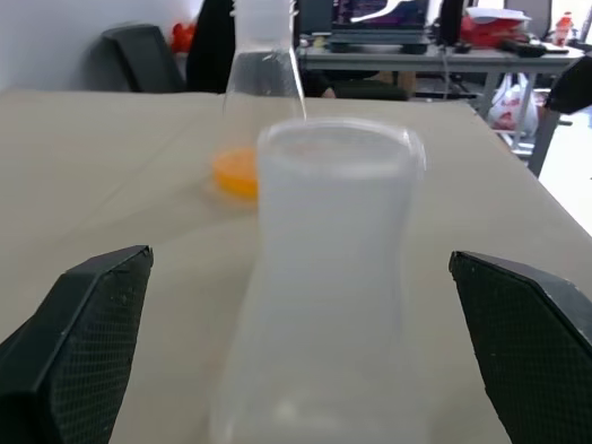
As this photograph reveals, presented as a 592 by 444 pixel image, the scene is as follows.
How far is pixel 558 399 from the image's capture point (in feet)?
0.218

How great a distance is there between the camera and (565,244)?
34.6 cm

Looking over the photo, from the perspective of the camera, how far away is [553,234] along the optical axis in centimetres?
36.0

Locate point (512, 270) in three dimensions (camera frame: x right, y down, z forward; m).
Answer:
(0.039, 0.009, 0.082)

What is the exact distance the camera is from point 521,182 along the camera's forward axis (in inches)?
17.88

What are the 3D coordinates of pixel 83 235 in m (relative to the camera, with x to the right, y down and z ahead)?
(-0.162, 0.010, 0.329)

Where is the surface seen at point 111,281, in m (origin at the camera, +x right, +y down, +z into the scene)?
(-0.032, 0.010, 0.076)

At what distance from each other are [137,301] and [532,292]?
0.073 m

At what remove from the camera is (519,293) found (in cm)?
7.8

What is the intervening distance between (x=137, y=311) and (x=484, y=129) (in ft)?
2.063

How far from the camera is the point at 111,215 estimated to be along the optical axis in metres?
0.361

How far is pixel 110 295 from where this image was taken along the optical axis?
7.4cm

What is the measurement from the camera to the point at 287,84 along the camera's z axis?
33.3 cm

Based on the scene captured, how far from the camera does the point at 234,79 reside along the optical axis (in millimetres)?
344
